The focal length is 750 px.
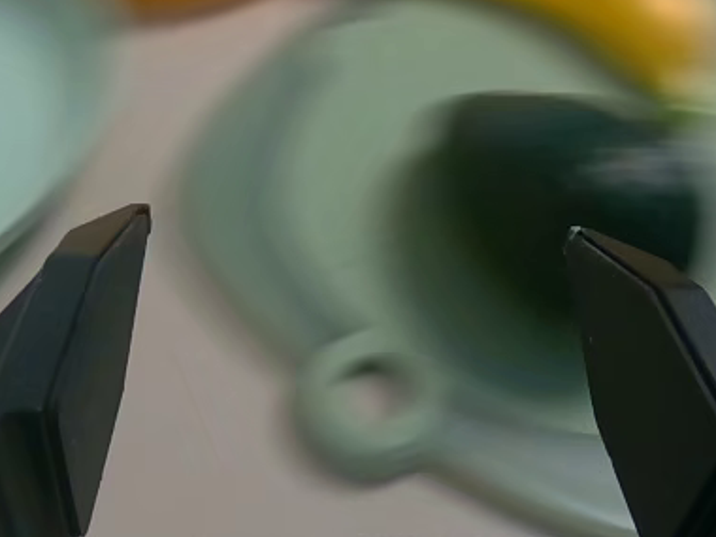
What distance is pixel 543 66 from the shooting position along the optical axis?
11.24 inches

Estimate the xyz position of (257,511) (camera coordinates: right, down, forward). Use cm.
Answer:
(-2.7, 6.3, 19.8)

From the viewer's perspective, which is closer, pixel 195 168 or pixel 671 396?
pixel 671 396

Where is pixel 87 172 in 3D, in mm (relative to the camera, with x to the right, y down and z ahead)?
(-98, -35, 260)

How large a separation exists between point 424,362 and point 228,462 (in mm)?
61

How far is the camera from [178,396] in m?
0.21

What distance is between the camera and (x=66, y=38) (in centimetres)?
27.9

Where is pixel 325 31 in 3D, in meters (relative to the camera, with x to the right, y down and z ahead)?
(-0.014, -0.097, 0.298)

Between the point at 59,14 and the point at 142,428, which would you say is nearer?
the point at 142,428

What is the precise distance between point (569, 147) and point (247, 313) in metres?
0.10

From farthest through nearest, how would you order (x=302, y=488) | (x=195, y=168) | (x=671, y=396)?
(x=195, y=168), (x=302, y=488), (x=671, y=396)

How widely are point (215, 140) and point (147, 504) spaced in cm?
12.9

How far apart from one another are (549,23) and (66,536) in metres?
0.27

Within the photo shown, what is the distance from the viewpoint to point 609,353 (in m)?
0.12

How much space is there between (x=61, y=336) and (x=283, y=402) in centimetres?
13.2

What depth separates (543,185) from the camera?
0.19 metres

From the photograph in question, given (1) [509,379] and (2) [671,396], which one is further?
(1) [509,379]

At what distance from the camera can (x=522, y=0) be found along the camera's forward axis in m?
0.31

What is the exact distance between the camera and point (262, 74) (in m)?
0.28

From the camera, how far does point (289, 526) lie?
19.7 cm

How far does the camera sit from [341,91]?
0.913 ft

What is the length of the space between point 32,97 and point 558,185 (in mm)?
195

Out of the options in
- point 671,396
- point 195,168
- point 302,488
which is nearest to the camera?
point 671,396
